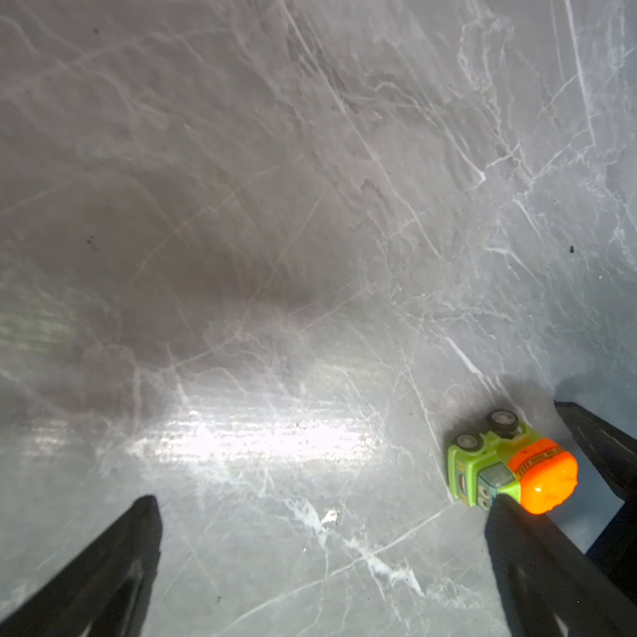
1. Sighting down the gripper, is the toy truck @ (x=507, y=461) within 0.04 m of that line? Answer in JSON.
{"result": false}
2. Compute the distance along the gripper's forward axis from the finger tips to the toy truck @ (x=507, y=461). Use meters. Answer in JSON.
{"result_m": 0.055}
